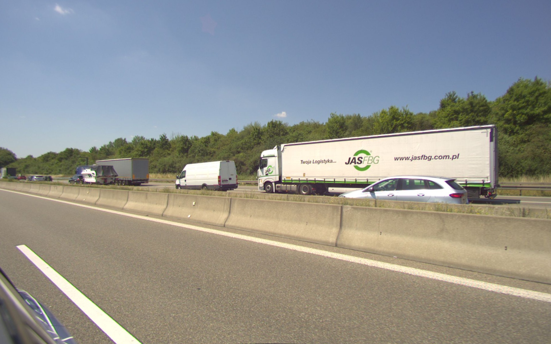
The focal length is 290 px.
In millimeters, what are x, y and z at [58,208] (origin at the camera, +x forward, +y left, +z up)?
(13445, 9997, -1725)

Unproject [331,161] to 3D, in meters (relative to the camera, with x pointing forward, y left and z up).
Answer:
(19.98, -4.23, 0.63)

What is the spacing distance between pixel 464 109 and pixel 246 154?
112 feet

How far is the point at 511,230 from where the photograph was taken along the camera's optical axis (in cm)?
416

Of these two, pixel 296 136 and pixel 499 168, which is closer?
pixel 499 168

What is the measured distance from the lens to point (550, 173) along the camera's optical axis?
85.4 feet

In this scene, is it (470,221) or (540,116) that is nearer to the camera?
(470,221)

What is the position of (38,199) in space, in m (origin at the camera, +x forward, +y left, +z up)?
(19.50, 15.83, -1.87)

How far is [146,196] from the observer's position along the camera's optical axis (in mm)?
11557

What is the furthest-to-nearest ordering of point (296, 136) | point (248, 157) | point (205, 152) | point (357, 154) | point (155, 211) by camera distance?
1. point (205, 152)
2. point (248, 157)
3. point (296, 136)
4. point (357, 154)
5. point (155, 211)

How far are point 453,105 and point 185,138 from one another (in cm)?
5946

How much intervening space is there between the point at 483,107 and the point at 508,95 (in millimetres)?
2533

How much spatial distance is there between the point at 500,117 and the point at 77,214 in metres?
40.2

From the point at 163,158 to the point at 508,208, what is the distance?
251 ft

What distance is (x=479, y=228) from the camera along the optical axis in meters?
4.36

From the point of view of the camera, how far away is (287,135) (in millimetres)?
54498

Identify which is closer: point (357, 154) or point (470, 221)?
point (470, 221)

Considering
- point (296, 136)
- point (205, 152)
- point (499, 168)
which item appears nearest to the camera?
point (499, 168)

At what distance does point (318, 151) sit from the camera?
20660mm

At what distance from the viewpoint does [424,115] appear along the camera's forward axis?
4096cm

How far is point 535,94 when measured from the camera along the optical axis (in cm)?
3117

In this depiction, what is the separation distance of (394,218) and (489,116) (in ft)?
122

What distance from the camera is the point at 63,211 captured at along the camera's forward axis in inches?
485
